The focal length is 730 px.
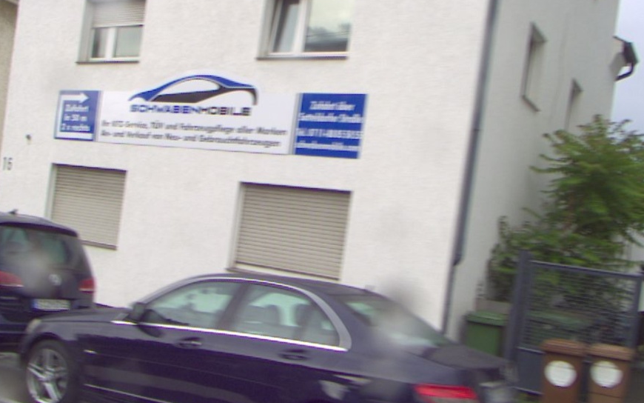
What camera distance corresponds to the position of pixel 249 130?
37.3ft

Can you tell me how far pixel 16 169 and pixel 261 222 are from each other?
583 cm

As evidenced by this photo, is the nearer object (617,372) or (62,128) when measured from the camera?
(617,372)

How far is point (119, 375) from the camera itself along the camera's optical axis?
234 inches

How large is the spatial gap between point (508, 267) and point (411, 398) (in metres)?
7.34

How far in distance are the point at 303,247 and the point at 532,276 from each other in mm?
3244

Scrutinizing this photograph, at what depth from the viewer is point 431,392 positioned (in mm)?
4687

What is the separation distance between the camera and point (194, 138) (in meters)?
11.9

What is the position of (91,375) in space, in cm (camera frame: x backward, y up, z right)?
(-668, -158, -219)

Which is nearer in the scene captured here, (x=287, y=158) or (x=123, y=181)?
(x=287, y=158)

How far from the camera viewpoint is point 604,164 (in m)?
11.4

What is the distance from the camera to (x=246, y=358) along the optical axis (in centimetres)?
520

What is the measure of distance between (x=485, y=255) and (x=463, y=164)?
70.3 inches

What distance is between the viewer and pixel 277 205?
11.1 m

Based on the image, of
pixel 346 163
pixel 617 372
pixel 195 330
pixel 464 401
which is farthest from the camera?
pixel 346 163

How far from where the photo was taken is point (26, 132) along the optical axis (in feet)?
45.9

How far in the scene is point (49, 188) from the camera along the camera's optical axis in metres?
13.5

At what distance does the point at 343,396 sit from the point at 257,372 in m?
0.70

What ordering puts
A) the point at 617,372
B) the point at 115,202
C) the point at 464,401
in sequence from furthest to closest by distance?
the point at 115,202 → the point at 617,372 → the point at 464,401

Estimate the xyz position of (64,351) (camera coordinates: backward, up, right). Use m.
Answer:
(-6.13, -1.25, -2.24)

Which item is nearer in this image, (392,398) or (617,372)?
(392,398)

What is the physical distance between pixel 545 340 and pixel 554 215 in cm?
477

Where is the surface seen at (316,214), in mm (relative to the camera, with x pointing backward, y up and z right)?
(-10795, -195, -92)
